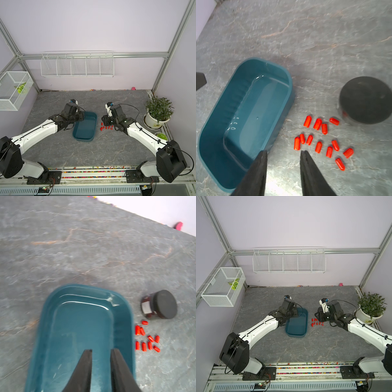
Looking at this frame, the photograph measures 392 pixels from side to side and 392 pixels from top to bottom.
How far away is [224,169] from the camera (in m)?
0.22

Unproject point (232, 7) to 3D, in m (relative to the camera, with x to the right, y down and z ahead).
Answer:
(-0.285, -0.387, 0.467)

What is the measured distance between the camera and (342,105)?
0.593ft

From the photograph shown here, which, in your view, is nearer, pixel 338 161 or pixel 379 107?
pixel 379 107

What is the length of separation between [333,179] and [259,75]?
282mm

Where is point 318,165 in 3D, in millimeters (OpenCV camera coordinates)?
(44, 120, 219)

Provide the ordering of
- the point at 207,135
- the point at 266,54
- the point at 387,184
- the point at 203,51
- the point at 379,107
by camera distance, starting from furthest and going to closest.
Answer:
the point at 203,51 → the point at 266,54 → the point at 207,135 → the point at 387,184 → the point at 379,107

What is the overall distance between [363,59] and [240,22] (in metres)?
0.45

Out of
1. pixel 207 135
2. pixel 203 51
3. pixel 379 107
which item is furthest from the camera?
pixel 203 51

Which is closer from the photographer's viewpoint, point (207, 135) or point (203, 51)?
point (207, 135)

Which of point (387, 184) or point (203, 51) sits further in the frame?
point (203, 51)

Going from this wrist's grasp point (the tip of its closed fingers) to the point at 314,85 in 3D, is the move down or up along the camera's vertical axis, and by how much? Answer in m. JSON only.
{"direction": "up", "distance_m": 0.076}

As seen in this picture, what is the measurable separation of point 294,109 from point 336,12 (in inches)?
10.56

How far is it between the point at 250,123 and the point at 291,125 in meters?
0.11

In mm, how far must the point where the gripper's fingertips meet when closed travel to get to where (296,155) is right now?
151

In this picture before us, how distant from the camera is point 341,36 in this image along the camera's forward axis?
0.28 m

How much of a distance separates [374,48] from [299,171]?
11.31 inches

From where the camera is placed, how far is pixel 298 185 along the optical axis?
217 mm

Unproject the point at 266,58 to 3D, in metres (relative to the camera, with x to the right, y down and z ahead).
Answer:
(-0.084, -0.112, 0.327)

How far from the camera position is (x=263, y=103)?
28.6 centimetres

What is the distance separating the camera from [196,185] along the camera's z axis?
10.76 inches

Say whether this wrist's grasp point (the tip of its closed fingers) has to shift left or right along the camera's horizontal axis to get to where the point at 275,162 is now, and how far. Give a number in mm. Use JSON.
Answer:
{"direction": "left", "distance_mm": 32}

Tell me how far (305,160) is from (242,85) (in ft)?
0.91

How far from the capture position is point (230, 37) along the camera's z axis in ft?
1.34

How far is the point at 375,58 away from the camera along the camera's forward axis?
246 millimetres

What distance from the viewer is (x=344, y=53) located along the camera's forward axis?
0.27 metres

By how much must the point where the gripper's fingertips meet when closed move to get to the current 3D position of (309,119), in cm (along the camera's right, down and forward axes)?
(4.1, -0.6, 14.1)
